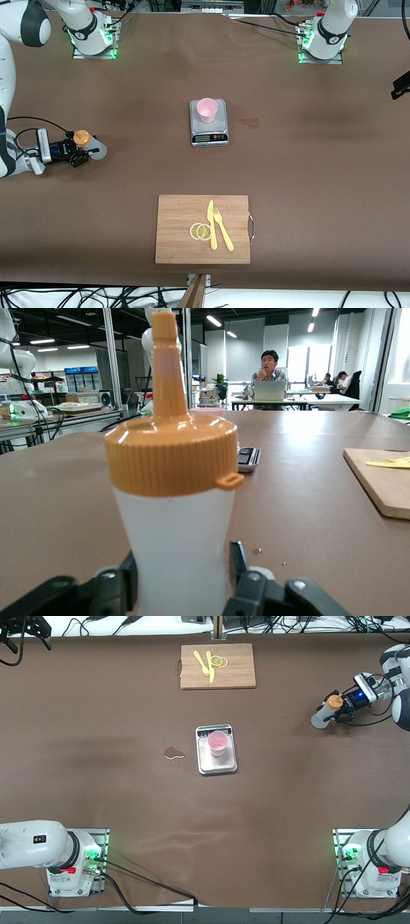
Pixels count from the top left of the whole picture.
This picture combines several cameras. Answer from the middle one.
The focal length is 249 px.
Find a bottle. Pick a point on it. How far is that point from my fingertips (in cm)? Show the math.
Where the fingertips would meet: at (190, 553), depth ≈ 16.4 cm
Bottle: at (176, 525), depth ≈ 9.0 cm
Forward = object depth − fingertip depth = 9.0 − 16.4 = -7.4 cm
Right of the fingertips ≈ 0.0 cm
Down from the fingertips ≈ -3.7 cm
Straight-line distance = √(forward² + right² + down²) = √((-7.4)² + 0.0² + (-3.7)²) = 8.3 cm
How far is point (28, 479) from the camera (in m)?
0.492
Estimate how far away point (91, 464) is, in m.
0.583
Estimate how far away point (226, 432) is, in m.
0.087
